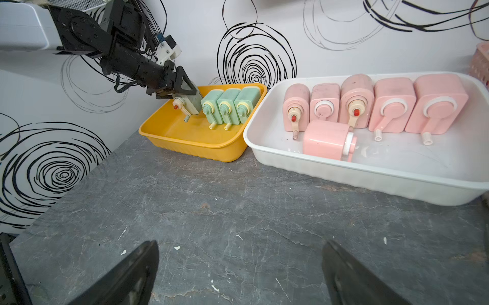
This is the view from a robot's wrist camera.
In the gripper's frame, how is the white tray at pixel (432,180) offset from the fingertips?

Right 22.1 cm, down 2.8 cm and forward 10.1 cm.

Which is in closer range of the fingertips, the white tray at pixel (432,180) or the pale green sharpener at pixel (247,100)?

The white tray.

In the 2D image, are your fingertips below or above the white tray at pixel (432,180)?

Below.

